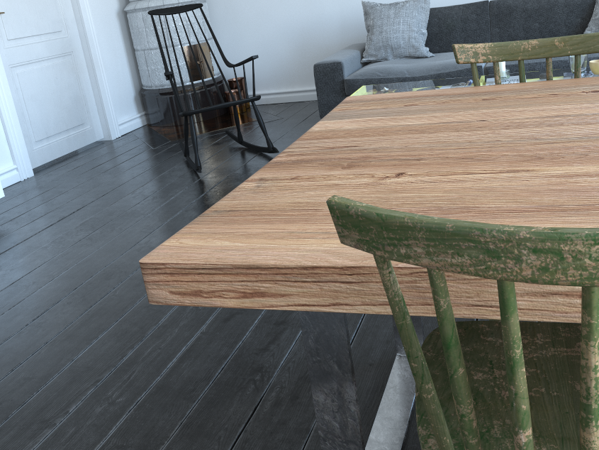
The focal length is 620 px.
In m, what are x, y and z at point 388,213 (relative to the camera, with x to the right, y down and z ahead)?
(0.08, -0.01, 0.56)

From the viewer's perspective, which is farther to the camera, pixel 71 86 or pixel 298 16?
pixel 298 16

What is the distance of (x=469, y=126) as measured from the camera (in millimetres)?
1217

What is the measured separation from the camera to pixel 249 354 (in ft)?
6.29

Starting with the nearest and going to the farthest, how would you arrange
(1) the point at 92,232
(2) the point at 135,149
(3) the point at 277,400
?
(3) the point at 277,400, (1) the point at 92,232, (2) the point at 135,149

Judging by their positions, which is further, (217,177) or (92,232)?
(217,177)

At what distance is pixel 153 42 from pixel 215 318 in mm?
3726

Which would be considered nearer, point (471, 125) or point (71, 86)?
point (471, 125)

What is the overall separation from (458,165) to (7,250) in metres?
2.68

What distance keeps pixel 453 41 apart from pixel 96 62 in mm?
2873

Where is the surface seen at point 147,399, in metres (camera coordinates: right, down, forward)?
(-0.42, 0.48, 1.78)

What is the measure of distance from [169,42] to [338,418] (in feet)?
15.2

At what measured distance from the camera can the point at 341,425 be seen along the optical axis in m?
1.14

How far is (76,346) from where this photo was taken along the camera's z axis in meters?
2.12

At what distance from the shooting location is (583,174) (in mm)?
878

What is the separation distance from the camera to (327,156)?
117 cm

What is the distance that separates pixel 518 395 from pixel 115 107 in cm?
521

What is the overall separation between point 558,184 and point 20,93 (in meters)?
4.40

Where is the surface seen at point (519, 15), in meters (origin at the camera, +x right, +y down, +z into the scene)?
(1.62, -1.53, 4.43)

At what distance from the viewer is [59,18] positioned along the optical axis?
15.7 ft

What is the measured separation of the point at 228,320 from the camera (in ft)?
6.96

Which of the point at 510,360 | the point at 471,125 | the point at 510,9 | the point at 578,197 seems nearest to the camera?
the point at 510,360

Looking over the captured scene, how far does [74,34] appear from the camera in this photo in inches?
195
